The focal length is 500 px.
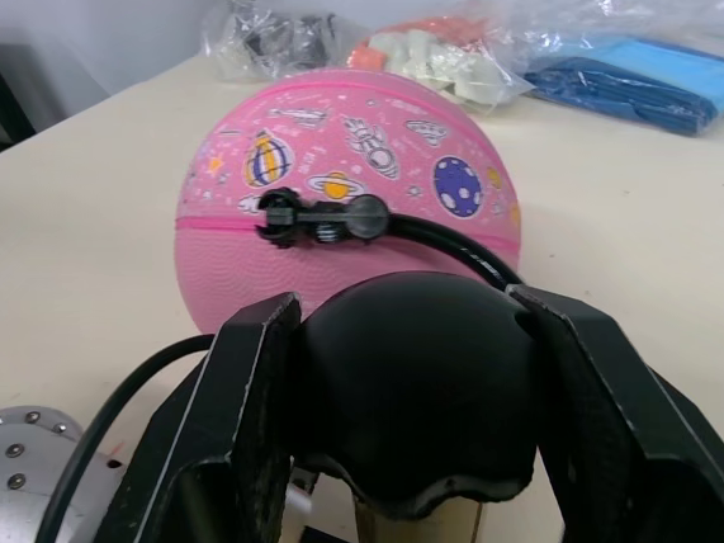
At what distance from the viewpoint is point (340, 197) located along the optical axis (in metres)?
0.18

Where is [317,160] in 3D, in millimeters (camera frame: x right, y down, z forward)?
(-17, -43, 192)

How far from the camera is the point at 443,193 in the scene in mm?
199

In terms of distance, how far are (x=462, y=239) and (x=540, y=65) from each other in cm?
46.7

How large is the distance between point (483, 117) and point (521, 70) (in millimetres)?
60

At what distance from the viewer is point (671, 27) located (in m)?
0.54

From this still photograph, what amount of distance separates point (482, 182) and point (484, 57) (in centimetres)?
36.1

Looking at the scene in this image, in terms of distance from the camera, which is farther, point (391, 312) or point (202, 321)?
point (202, 321)

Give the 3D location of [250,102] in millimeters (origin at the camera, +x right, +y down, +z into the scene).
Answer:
(-50, -76, 221)

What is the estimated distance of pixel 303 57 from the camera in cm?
65.5

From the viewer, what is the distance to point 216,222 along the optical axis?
0.663 ft

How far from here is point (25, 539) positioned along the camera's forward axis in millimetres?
166

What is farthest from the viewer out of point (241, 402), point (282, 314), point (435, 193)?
point (435, 193)

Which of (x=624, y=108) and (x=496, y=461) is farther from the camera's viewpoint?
(x=624, y=108)

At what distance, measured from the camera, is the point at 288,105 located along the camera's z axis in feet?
0.69

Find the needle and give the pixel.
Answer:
(282, 218)

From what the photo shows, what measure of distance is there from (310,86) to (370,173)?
0.06 metres

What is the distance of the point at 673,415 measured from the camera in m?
0.06
